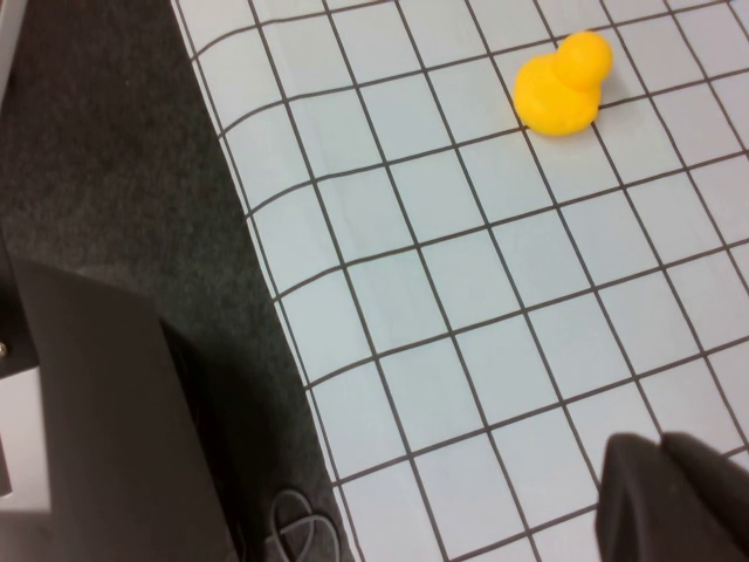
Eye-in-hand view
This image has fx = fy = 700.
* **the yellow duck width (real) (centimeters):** 4.5
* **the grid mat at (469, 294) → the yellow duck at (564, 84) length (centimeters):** 12.3
